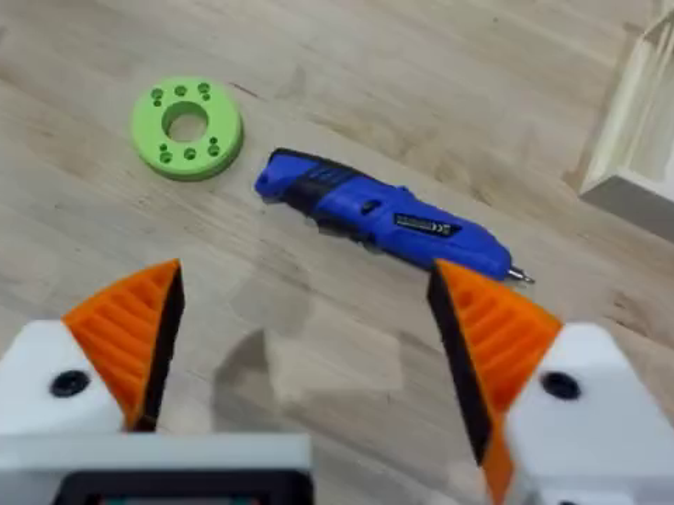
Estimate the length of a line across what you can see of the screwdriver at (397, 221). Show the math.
Real size ≈ 20.5 cm
Edges: (262, 171), (515, 266)
Size in the image = √((515 - 262)² + (266 - 171)²) = 270 px
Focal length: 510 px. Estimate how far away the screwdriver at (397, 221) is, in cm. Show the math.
Distance = focal length · real size / size in the image = 510 · 20.5 / 270 = 38.7 cm
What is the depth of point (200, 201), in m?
0.423
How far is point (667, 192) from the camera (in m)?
0.395
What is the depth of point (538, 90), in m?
0.469
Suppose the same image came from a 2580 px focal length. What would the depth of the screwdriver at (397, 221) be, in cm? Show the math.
Distance = focal length · real size / size in the image = 2580 · 20.5 / 270 = 195.9 cm
